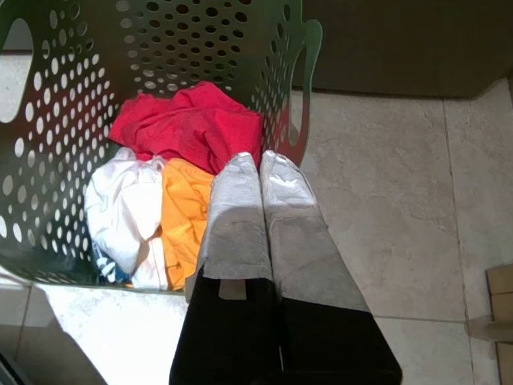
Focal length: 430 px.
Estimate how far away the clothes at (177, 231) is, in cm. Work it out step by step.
Physical size: about 17.0 cm
Edge pixels: (168, 289), (190, 163)
Apparent size = sqrt((190 - 168)^2 + (289 - 163)^2) = 128 px
Depth = focal length * physical size / apparent size = 430 * 17.0 / 128 = 57.1 cm
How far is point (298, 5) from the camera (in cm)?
44.3
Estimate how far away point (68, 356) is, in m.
0.597
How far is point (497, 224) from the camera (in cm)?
69.7
